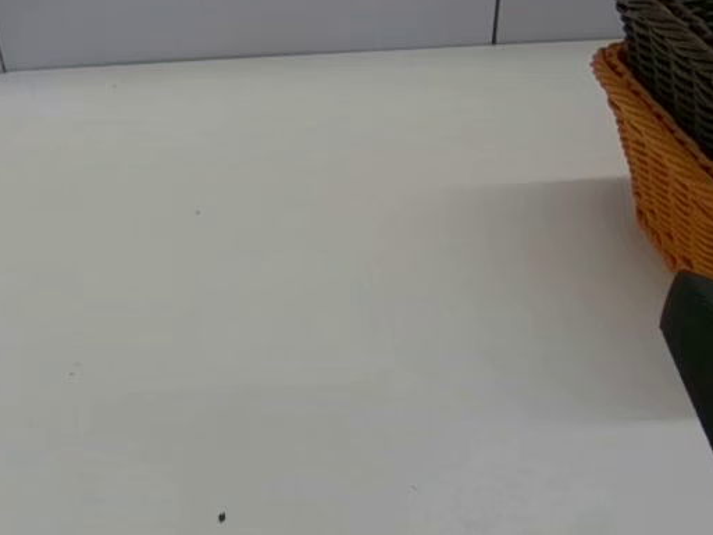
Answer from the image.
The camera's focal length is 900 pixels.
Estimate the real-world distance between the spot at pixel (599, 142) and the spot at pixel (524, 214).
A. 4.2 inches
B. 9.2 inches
A
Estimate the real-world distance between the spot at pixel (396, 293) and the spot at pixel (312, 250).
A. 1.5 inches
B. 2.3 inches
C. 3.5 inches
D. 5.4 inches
B
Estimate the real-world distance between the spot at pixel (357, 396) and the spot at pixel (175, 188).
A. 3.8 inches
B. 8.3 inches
B
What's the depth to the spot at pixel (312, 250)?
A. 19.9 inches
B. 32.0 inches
A
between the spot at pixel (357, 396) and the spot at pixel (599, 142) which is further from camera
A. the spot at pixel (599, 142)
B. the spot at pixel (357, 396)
A
